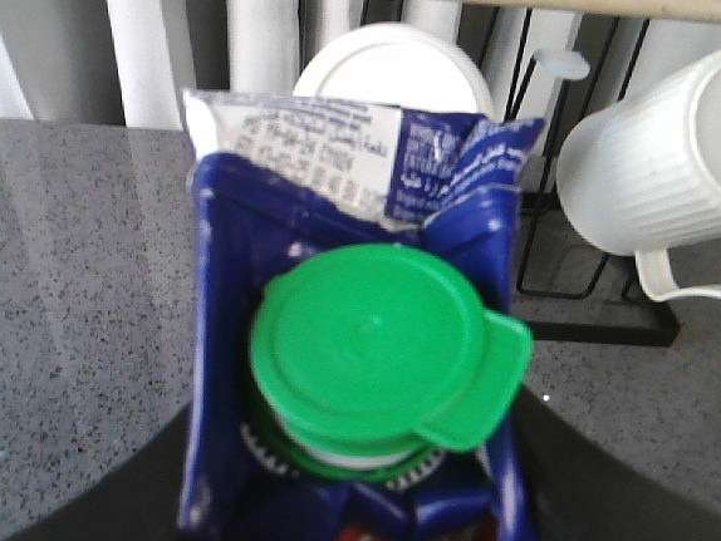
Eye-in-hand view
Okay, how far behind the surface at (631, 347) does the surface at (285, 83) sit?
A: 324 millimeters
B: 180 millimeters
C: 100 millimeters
C
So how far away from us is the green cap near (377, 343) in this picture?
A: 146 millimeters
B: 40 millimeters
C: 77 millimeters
C
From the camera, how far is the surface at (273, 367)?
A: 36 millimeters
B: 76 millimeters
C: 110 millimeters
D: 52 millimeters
B
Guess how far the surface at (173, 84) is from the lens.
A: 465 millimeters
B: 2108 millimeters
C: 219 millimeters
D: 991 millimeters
A
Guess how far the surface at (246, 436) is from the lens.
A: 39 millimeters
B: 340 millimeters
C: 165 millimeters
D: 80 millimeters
D
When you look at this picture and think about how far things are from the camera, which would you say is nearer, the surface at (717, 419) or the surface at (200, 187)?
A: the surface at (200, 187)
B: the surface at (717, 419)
A
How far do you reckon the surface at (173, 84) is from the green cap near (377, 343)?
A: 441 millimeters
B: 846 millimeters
A
